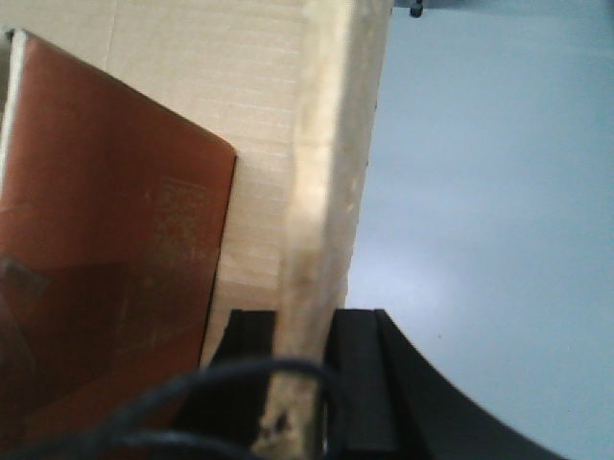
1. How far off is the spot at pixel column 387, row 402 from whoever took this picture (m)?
About 0.084 m.
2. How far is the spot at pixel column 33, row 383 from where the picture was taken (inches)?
About 5.2 in from the camera.
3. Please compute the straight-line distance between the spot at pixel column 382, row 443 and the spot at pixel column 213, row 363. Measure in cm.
I'd say 3.5 cm.
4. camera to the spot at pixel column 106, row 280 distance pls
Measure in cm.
Approximately 16.2 cm.
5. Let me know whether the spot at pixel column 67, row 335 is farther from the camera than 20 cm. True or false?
false
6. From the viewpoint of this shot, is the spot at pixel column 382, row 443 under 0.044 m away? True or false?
false
